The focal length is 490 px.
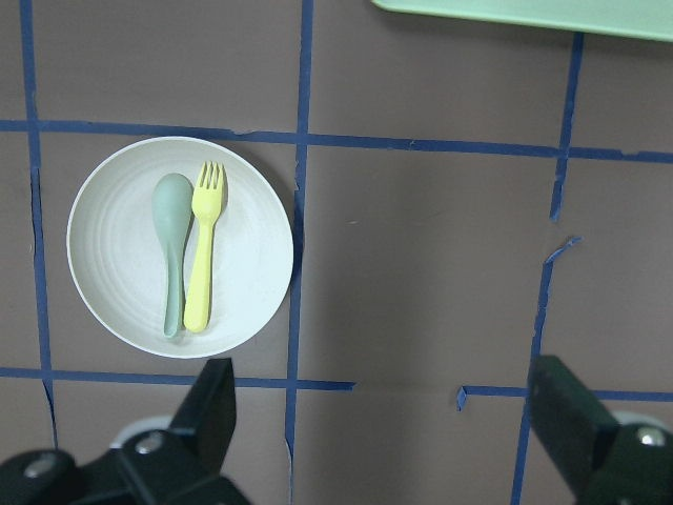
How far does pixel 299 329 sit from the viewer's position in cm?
47.7

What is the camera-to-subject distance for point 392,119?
0.44m

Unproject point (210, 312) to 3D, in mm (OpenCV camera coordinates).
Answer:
(-127, 59, 464)

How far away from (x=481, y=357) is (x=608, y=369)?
0.13 m

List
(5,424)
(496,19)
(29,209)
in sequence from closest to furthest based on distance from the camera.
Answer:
(496,19) → (29,209) → (5,424)

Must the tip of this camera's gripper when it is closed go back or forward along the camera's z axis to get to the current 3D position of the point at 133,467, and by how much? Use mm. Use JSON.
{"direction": "back", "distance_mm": 67}

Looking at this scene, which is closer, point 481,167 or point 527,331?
point 481,167

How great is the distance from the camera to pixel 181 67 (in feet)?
1.41

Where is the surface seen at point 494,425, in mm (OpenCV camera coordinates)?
(152, 177, 498)

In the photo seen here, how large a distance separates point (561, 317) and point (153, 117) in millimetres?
425

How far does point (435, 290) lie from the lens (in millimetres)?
471

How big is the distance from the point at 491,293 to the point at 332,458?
9.10 inches

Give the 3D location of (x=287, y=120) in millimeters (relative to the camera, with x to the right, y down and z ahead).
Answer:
(-51, -117, 440)

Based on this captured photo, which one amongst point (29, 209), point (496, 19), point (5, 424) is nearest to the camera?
point (496, 19)

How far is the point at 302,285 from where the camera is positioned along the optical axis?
0.47m

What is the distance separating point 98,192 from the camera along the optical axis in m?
0.44

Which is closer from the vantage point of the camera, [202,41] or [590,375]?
[202,41]

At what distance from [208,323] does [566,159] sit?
36.5 centimetres

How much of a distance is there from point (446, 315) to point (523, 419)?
0.14 m

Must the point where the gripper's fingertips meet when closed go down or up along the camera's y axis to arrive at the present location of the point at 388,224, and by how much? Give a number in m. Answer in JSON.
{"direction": "up", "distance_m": 0.063}

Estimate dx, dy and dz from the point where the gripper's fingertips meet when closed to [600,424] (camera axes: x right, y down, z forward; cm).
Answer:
(4.5, -0.1, -5.2)

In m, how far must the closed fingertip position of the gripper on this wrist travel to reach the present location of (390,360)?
0.33

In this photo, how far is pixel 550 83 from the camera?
1.436 ft

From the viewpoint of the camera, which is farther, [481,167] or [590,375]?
[590,375]

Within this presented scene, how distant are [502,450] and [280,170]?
358 mm

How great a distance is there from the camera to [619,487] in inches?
3.09

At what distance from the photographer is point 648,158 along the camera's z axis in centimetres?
45.2
